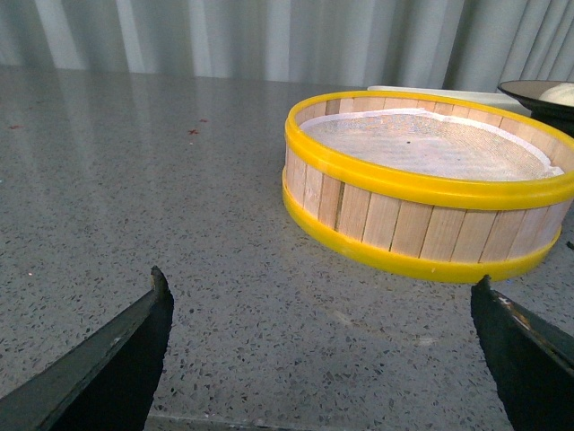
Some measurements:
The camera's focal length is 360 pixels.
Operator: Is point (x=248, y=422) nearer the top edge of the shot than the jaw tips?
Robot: No.
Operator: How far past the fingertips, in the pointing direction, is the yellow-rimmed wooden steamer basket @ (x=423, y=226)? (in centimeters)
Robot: About 10.0 cm, forward only.
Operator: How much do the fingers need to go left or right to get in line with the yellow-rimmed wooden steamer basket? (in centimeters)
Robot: Around 7.1 cm right.
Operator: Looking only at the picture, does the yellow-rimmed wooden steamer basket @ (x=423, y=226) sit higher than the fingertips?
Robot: Yes.
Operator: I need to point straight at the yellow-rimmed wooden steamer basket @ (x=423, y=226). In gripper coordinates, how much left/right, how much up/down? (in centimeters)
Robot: Go 7.1 cm right and 3.7 cm down.
